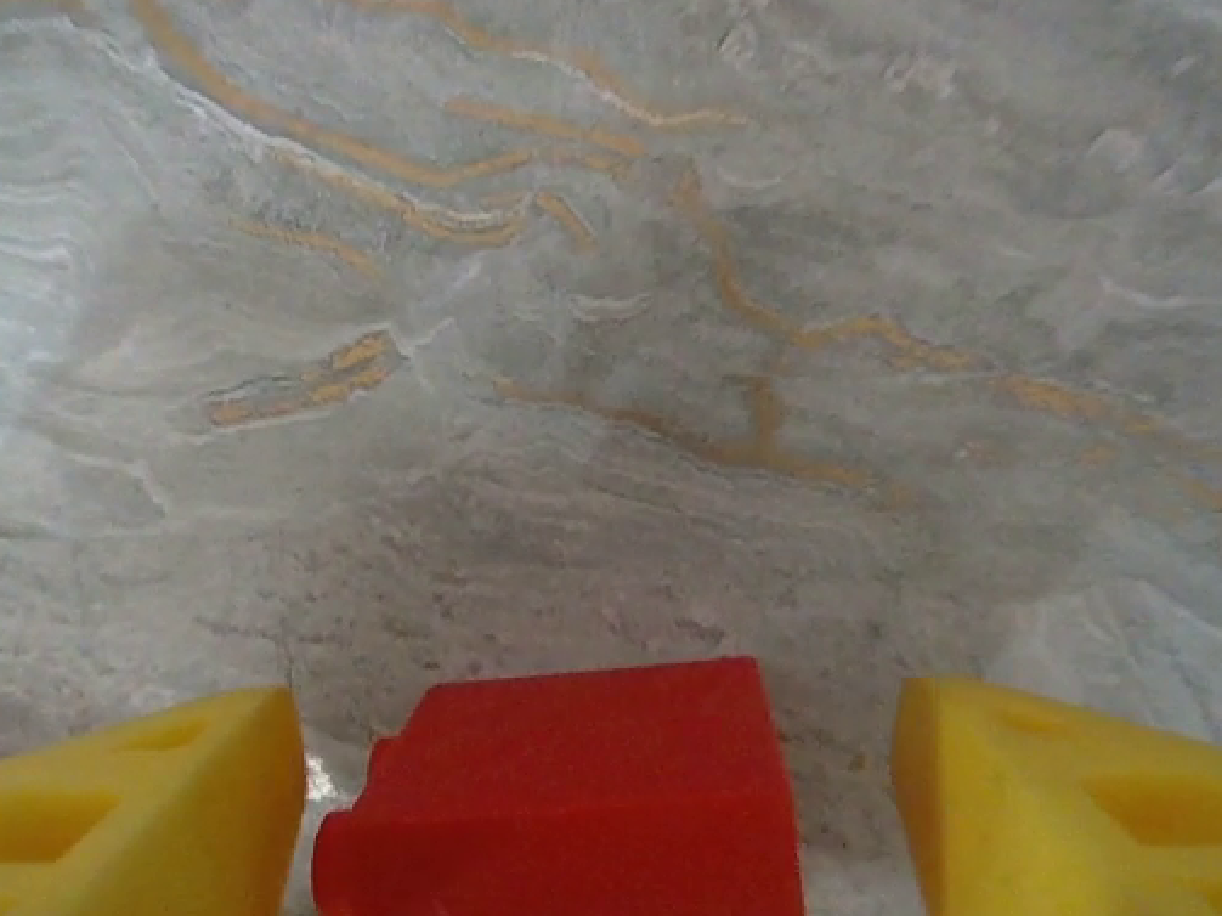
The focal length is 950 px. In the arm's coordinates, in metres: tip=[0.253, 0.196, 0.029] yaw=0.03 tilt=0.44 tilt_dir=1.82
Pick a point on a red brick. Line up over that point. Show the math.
Red brick: at (564, 832)
Spot straight below the gripper: (599, 727)
Gap right in the picture: about -0.001 m
Gap up in the picture: about -0.001 m
Picture right, in the arm's axes = (cos(yaw), sin(yaw)) = (cos(0.03), sin(0.03)) = (1.000, 0.030)
Picture up, in the arm's axes = (-sin(yaw), cos(yaw)) = (-0.030, 1.000)
Move = gap right * picture right + gap up * picture up = -0.001 * (1.000, 0.030) + (-0.001) * (-0.030, 1.000) = (-0.001, -0.001) m
Target = tip + move = (0.253, 0.196) + (-0.001, -0.001) = (0.252, 0.195) m
Distance to move = sqrt((-0.001)^2 + (-0.001)^2) = 0.001 m
Lined up to begin with (within 0.02 m)? 0.001 < 0.02, so yes
